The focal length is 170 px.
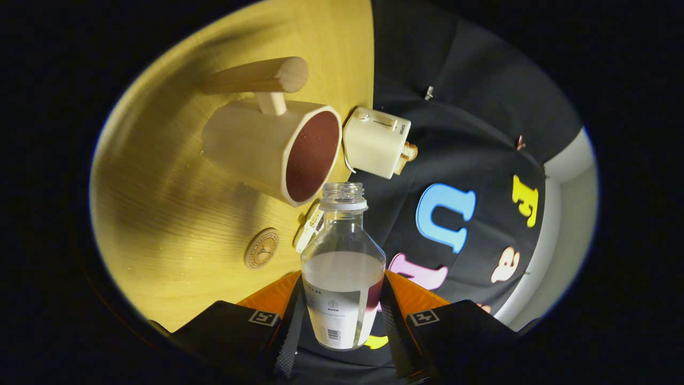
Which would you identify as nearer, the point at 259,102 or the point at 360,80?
the point at 259,102

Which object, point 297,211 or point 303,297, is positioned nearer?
point 303,297

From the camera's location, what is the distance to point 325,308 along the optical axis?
0.322ft

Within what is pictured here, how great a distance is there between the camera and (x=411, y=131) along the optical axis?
2.904 feet

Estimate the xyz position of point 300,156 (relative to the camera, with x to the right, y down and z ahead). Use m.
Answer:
(-0.038, -0.040, 0.136)

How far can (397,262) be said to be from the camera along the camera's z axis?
68.5 centimetres

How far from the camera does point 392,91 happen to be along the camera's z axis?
2.917 ft

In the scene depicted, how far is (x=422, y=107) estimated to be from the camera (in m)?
0.882

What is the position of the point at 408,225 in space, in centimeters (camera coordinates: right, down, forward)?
(27.0, 13.4, 72.9)

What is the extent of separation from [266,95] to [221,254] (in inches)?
7.51

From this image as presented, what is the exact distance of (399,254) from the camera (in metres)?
0.694

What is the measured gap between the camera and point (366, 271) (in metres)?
0.100

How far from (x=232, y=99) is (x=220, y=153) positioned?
0.066 metres

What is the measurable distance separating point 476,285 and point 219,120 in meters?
1.083

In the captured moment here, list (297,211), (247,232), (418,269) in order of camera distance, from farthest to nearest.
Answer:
(418,269) > (297,211) > (247,232)

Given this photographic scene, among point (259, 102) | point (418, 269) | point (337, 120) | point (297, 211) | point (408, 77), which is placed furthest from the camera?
point (408, 77)

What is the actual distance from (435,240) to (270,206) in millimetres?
718

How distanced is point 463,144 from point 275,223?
1.083 m

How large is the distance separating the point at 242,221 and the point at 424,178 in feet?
2.633

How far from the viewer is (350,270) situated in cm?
9.8

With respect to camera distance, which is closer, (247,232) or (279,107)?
(279,107)

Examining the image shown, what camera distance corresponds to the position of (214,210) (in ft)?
0.450

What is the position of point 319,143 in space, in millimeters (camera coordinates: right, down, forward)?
(-22, -51, 132)
